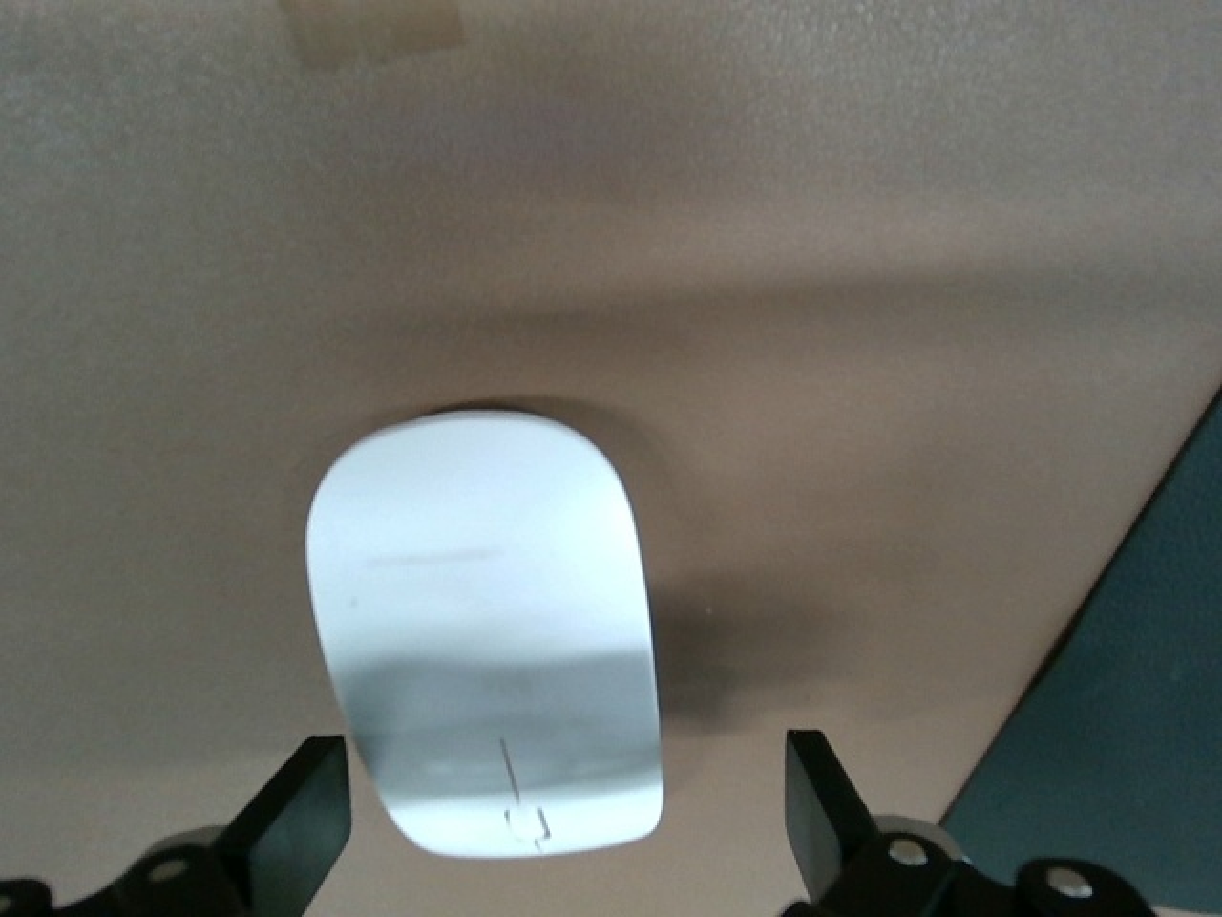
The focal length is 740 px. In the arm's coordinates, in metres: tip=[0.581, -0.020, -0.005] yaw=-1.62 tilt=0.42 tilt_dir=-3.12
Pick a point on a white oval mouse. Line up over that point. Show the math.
White oval mouse: at (491, 633)
Where the gripper would land: (570, 746)
Gap right in the image ≈ -0.012 m
Gap up in the image ≈ 0.041 m
Image right, in the arm's axes = (cos(yaw), sin(yaw)) = (cos(-1.62), sin(-1.62)) = (-0.049, -0.999)
Image up, in the arm's axes = (-sin(yaw), cos(yaw)) = (0.999, -0.049)
Move = gap right × image right + gap up × image up = -0.012 × (-0.049, -0.999) + 0.041 × (0.999, -0.049) = (0.042, 0.010) m
Target = tip + move = (0.581, -0.020) + (0.042, 0.010) = (0.623, -0.010) m
Distance to move = √(0.042² + 0.010²) = 0.043 m
Lined up already (within 0.02 m)? 0.043 ≥ 0.02, so no
